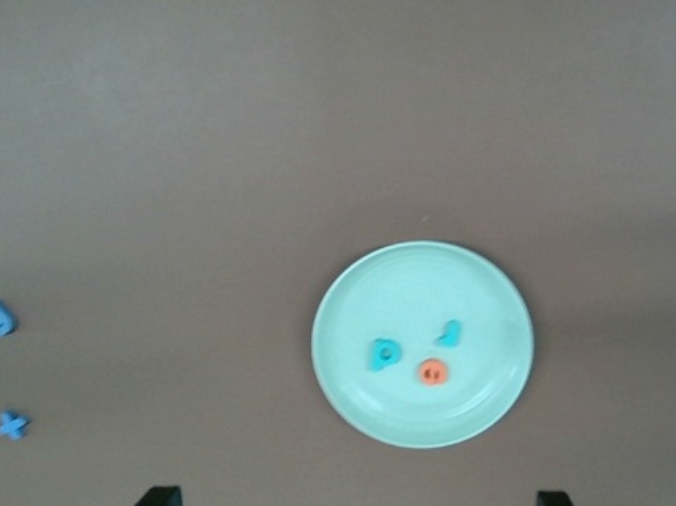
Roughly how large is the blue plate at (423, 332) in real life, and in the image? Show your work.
Actual size ≈ 19.9 cm
Edge pixels: (312, 344), (532, 344)
Size in pixels = 532 − 312 = 220 px
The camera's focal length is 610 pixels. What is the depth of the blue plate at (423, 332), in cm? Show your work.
Depth = focal length × actual size ÷ size in pixels = 610 × 19.9 ÷ 220 = 55.2 cm
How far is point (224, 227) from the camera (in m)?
0.55
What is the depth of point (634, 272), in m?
0.55
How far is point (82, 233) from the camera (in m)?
0.56
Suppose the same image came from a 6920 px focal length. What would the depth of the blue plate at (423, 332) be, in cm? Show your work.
Depth = focal length × actual size ÷ size in pixels = 6920 × 19.9 ÷ 220 = 625.9 cm
